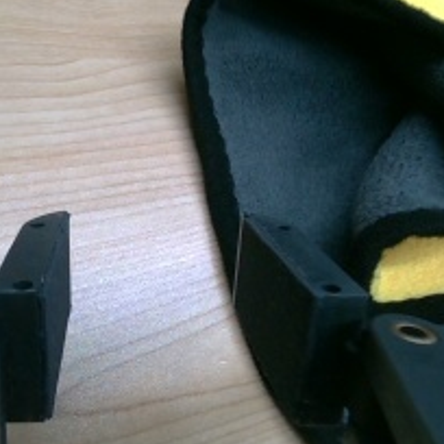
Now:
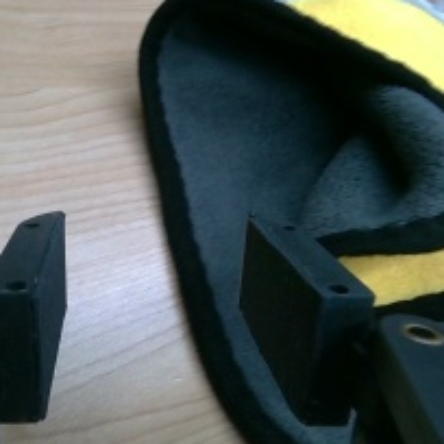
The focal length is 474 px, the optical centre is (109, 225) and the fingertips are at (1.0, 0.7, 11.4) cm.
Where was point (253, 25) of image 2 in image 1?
out of view
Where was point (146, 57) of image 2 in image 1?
[191, 27]
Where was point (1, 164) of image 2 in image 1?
[39, 133]
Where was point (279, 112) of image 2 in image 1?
[329, 88]
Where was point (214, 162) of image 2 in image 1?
[259, 139]
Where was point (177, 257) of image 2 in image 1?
[221, 236]
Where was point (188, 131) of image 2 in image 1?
[232, 107]
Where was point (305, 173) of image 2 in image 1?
[356, 153]
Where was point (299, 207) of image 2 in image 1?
[352, 188]
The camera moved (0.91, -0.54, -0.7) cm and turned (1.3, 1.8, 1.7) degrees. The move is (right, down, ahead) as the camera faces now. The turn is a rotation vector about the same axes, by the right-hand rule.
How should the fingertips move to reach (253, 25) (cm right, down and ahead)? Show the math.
In image 1: out of view, so can't triangulate
Estimated depth ≈ 20.1 cm
Right of the camera = (x − centre x) × depth ÷ focal length = (253 − 109) × 20.1 ÷ 474 = 6.1 cm
Down from the camera = (y − centre y) × depth ÷ focal length = (25 − 225) × 20.1 ÷ 474 = -8.5 cm
Offset = (right, down, depth) − fingertips = (6.1, -8.5, 20.1) − (1.0, 0.7, 11.4) = (5.1, -9.2, 8.7) cm
Between the fingers? no
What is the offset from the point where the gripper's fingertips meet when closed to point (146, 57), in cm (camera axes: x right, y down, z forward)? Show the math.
In image 1: (191, 27)
Lens distortion: small
Without the rotation = (191, 27) rotated by (-1.3, -1.8, -1.7) degrees = (169, 38)
Shift in x = 169 − 146 = 23 px
Pixels from centre = 169 − 109 = 60 px
Depth = (focal length × move right − pixels from centre × move ahead) ÷ shift = (474 × 0.91 − 60 × (-0.7)) ÷ 23 = (431.34 − (-42)) ÷ 23 = 473.34 ÷ 23 = 20.6 cm
Right of the camera = (x − centre x) × depth ÷ focal length = (146 − 109) × 20.6 ÷ 474 = 1.6 cm
Down from the camera = (y − centre y) × depth ÷ focal length = (57 − 225) × 20.6 ÷ 474 = -7.3 cm
Offset = (right, down, depth) − fingertips = (1.6, -7.3, 20.6) − (1.0, 0.7, 11.4) = (0.6, -8.0, 9.2) cm
Between the fingers? no
